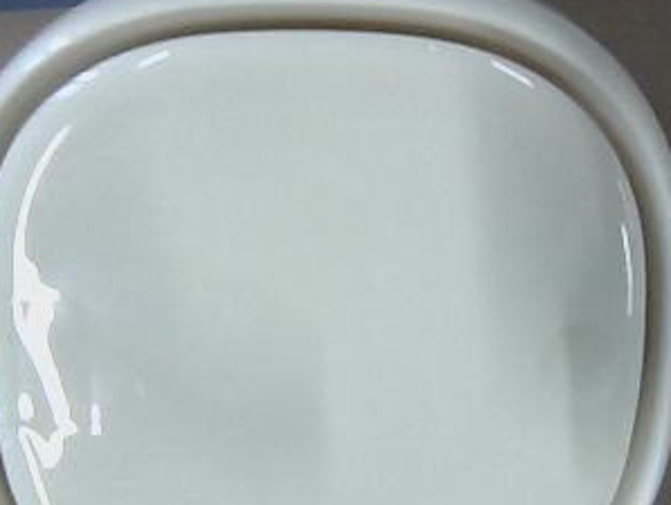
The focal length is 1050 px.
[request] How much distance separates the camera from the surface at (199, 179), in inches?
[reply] approx. 6.9in
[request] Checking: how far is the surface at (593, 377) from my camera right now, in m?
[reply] approx. 0.184m
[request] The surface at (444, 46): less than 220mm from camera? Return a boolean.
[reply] true
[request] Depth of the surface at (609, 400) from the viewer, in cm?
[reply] approx. 18.6cm
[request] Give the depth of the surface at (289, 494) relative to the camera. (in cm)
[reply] approx. 19.5cm
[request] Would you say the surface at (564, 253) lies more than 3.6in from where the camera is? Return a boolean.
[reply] true
